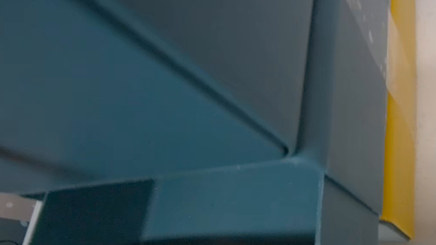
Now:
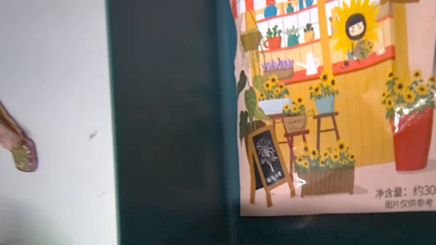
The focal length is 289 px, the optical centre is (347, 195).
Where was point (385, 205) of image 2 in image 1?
moved
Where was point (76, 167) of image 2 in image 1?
out of view
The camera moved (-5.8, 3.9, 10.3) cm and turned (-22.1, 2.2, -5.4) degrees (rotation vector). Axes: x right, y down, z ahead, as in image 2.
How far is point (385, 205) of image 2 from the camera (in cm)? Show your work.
Match in image 1: it moved, so can't triangulate
Depth by eye ~ 13.2 cm
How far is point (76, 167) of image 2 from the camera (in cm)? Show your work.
Match in image 1: out of view, so can't triangulate
Depth by eye ~ 23.0 cm
